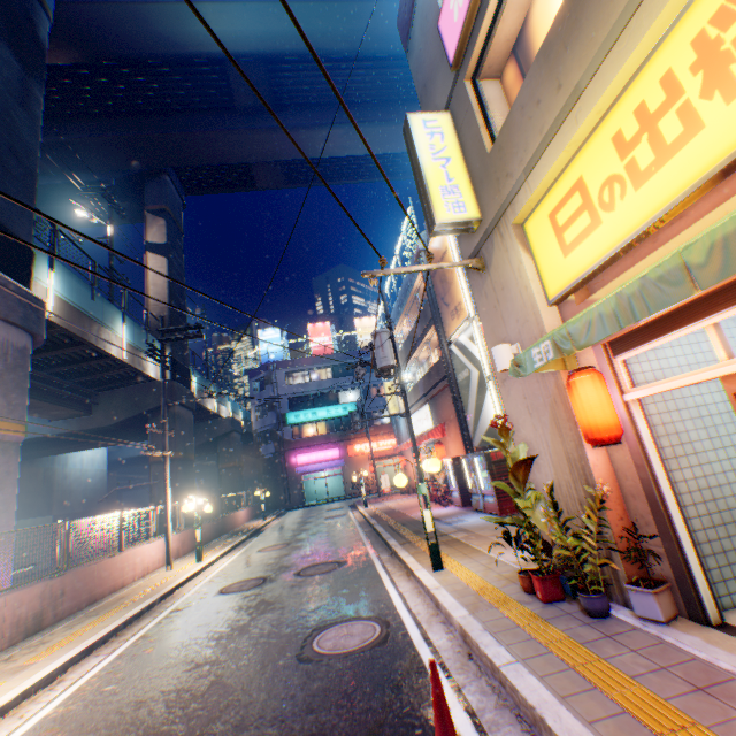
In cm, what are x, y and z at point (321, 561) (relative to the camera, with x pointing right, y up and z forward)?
(-140, -581, 1104)

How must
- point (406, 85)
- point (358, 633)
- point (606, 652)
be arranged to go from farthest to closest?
point (406, 85) > point (358, 633) > point (606, 652)

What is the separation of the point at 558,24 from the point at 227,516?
25593 mm

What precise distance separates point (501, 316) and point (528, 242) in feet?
4.31

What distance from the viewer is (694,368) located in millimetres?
4879

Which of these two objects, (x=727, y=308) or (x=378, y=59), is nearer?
(x=727, y=308)

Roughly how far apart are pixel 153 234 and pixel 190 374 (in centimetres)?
977

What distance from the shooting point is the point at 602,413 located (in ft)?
14.6

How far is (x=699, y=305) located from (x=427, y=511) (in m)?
5.84

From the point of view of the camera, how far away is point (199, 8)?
57.1ft

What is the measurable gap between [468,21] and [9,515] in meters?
15.0

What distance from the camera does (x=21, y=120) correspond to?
12.3 metres

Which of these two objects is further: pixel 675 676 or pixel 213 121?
pixel 213 121

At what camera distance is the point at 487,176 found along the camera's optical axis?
20.4ft

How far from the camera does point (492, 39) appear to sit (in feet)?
19.5

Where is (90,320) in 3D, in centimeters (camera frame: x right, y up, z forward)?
(-1185, 204, 1570)

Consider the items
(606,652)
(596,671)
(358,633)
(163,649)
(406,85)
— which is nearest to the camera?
(596,671)

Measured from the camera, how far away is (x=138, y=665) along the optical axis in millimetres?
5984

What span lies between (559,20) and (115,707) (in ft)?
32.9

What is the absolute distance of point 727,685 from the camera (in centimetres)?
295

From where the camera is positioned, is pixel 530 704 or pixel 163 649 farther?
pixel 163 649

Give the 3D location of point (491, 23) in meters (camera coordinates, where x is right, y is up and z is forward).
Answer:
(1.91, 5.31, 5.67)

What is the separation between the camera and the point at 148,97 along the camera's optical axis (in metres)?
22.2
